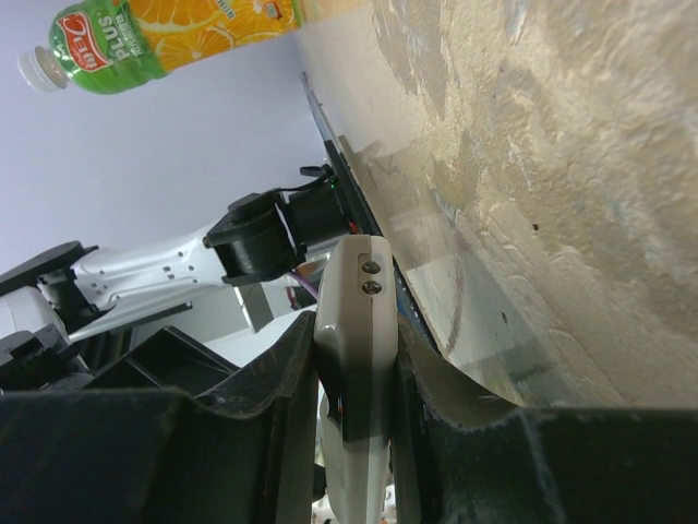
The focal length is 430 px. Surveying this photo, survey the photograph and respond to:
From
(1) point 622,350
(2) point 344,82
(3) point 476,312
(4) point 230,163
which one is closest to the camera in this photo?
(1) point 622,350

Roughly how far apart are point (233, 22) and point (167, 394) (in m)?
0.353

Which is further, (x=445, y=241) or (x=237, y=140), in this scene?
(x=237, y=140)

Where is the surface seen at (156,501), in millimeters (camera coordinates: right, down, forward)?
(-16, 19, 34)

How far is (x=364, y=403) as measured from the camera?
4.22 inches

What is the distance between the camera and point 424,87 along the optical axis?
109 millimetres

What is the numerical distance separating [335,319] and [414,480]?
0.043 meters

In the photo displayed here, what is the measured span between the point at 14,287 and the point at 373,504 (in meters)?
0.504

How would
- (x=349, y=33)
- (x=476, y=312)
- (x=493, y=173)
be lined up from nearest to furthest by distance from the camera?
1. (x=493, y=173)
2. (x=476, y=312)
3. (x=349, y=33)

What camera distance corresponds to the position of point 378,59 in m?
0.147

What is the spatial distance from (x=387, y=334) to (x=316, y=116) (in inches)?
22.87

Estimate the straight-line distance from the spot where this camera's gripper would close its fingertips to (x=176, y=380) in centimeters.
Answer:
9.9

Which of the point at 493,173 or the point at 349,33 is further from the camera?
the point at 349,33

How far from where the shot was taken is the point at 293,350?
10.4cm

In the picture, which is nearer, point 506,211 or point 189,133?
point 506,211

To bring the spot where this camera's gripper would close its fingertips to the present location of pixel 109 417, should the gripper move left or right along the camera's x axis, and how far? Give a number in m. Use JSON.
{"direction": "left", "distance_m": 0.018}

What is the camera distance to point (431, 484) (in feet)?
0.206

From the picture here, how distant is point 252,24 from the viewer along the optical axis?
0.324 m

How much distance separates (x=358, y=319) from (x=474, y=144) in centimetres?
4.8

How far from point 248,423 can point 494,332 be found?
96 millimetres

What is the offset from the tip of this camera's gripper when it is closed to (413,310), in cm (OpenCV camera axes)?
(4.0, 1.1, 14.9)

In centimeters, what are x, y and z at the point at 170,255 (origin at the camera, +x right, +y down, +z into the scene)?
(-20.1, -1.4, 45.9)

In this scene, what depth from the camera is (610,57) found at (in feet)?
0.147

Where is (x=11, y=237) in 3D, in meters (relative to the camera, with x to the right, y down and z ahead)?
(-0.565, -0.051, 0.691)

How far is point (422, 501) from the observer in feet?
0.228

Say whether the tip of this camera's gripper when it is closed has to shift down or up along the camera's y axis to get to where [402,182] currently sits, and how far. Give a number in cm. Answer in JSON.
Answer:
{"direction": "up", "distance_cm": 5.5}

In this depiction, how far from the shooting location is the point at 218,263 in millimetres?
452
